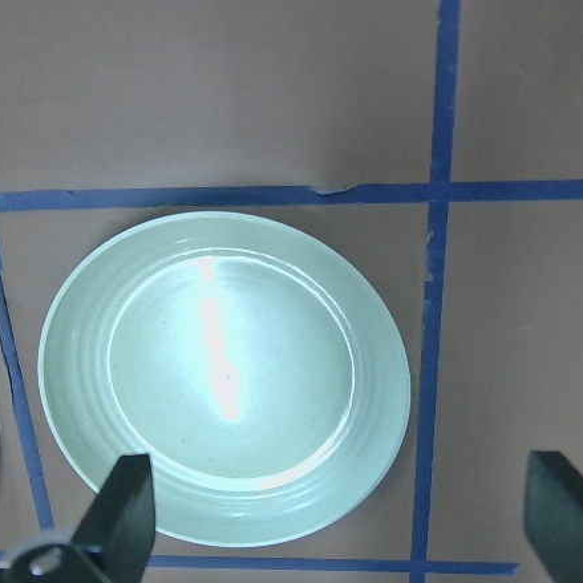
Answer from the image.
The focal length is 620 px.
Query: Is the fingertip distance to the plate @ (x=213, y=344) shorter than 40cm?
[A] Yes
[B] No
Result: [A] Yes
